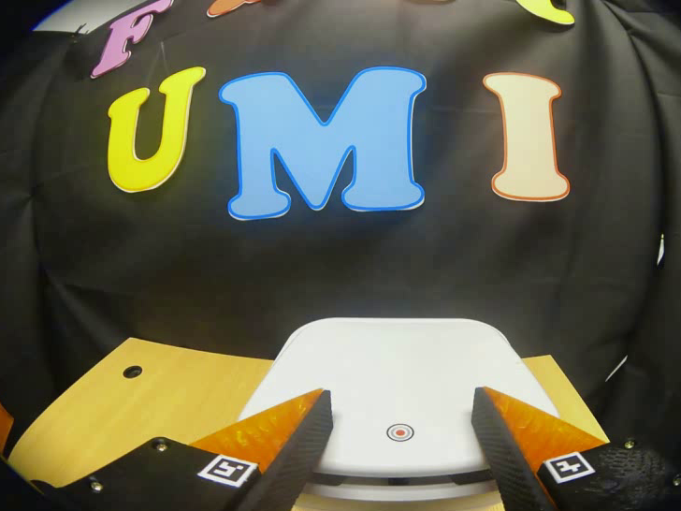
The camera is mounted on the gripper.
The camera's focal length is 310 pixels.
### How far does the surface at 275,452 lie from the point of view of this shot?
8.7 centimeters.

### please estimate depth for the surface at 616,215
40.6 centimeters.

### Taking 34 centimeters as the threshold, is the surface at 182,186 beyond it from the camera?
Yes.

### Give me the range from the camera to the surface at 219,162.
48.4 centimeters.

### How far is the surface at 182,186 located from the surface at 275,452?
55.1 centimeters.

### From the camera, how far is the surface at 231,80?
43.8 centimeters.

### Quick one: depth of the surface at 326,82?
42.8 centimeters.

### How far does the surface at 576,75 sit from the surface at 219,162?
71.1 centimeters.

